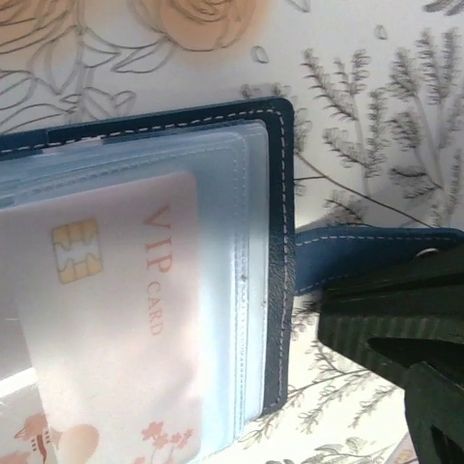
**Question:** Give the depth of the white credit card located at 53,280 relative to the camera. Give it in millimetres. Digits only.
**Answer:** 77

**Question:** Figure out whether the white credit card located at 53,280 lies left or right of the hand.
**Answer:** left

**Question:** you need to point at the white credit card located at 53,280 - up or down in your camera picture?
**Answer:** up

